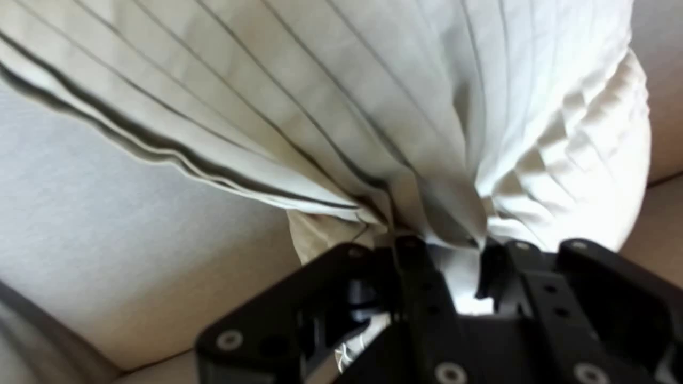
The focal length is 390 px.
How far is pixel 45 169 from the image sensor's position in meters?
0.369

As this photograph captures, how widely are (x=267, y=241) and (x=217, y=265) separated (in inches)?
2.59

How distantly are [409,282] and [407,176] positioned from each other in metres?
0.046

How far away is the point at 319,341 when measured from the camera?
4.14 inches

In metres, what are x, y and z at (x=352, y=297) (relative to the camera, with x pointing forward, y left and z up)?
(0.119, -0.003, -0.032)

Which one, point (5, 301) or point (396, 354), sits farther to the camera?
point (5, 301)

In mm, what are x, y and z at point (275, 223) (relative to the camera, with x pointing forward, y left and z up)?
(394, 69, -32)

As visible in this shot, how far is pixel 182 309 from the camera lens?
18.00 inches

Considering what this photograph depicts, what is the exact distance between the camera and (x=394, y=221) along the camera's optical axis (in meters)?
0.141

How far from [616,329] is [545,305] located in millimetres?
29

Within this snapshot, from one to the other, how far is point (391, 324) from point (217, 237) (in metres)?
0.342

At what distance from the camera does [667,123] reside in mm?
345

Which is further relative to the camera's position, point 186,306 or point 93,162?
point 186,306

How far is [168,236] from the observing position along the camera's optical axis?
0.405 meters

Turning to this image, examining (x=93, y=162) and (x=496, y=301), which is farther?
(x=93, y=162)

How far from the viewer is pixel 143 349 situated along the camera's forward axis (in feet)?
1.624

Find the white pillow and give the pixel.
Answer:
(320, 96)

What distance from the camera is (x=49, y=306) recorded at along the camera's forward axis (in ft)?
1.517
